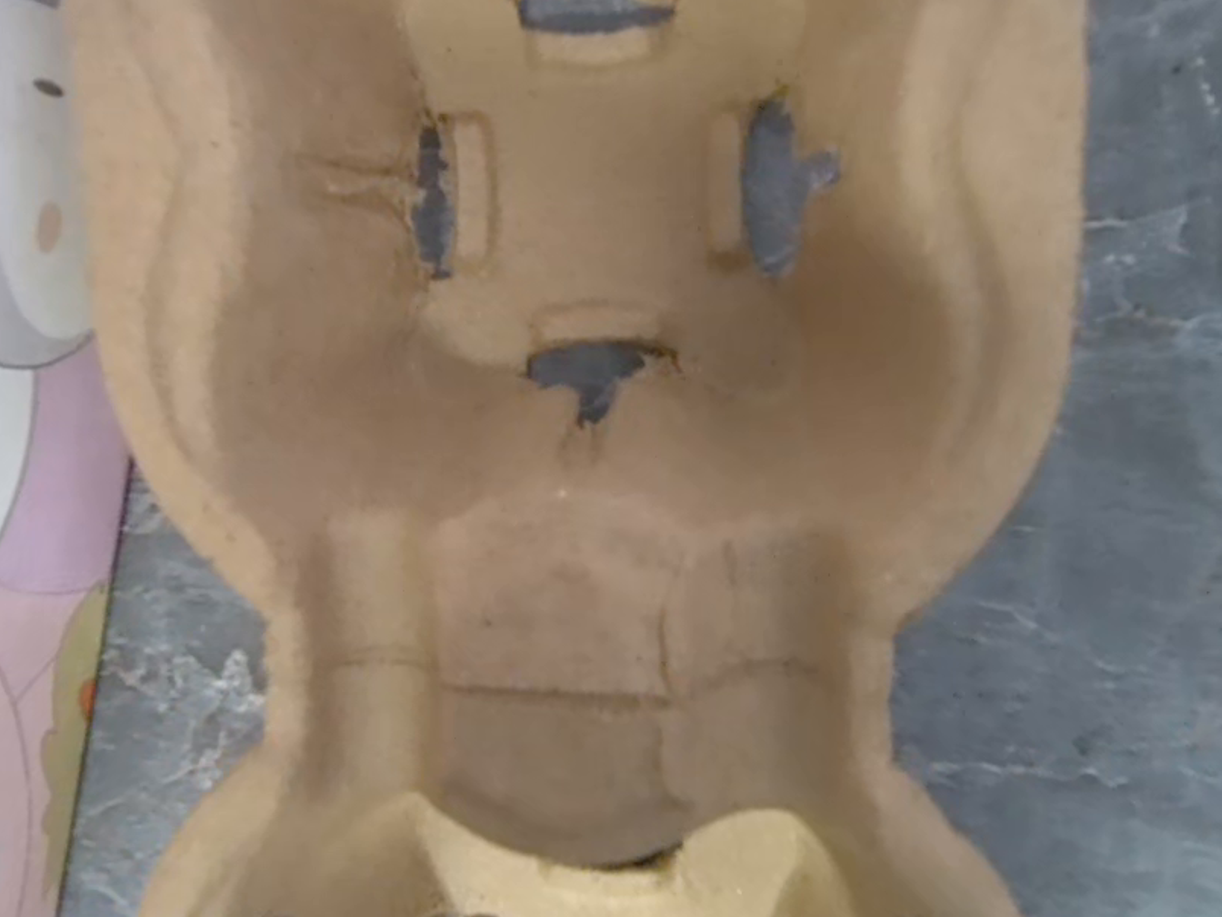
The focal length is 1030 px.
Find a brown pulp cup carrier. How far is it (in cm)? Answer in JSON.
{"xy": [595, 318], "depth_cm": 14.8}
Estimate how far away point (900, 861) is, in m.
0.107
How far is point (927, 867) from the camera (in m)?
0.107
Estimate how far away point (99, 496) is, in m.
0.157
